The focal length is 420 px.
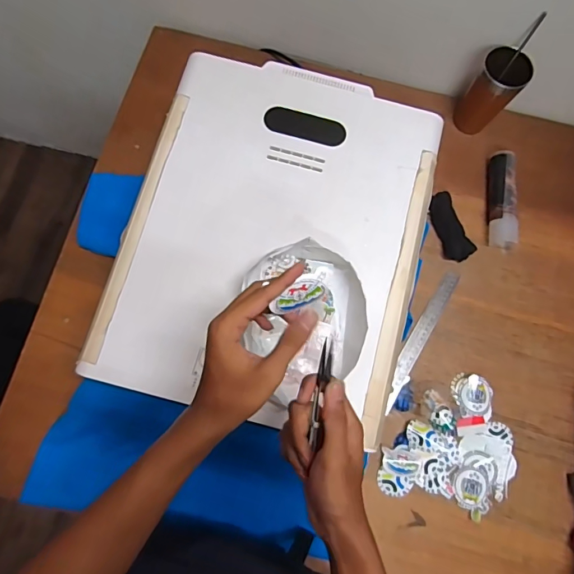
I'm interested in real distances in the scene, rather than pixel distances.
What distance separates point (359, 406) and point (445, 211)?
418 millimetres

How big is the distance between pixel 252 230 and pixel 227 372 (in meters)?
0.289

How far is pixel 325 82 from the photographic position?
0.648 meters

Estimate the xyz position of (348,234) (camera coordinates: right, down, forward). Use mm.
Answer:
(87, -75, 596)

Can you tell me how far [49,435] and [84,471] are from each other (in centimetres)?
7.8

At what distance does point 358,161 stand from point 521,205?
42.7 cm

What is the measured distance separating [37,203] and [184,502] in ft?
4.646

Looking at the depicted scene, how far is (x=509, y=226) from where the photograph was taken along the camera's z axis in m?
0.761

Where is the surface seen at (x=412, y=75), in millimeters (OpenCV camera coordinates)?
(250, -422, 842)

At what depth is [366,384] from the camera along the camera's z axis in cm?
55.0

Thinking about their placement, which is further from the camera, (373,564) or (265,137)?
(265,137)

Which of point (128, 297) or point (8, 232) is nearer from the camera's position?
point (128, 297)

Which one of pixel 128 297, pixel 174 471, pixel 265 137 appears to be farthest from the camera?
pixel 265 137

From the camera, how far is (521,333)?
0.743 metres

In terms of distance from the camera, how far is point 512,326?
2.444 ft

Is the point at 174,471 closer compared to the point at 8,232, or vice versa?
the point at 174,471

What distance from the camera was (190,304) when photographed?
587 millimetres

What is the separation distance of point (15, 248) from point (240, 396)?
157.3 centimetres

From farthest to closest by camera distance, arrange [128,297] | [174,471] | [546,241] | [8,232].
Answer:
[8,232] → [546,241] → [128,297] → [174,471]

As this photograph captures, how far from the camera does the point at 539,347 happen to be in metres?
0.740

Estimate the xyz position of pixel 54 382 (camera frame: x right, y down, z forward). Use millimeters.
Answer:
(-383, 157, 697)

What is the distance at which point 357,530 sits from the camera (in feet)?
1.175

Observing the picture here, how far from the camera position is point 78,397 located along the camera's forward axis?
0.636m
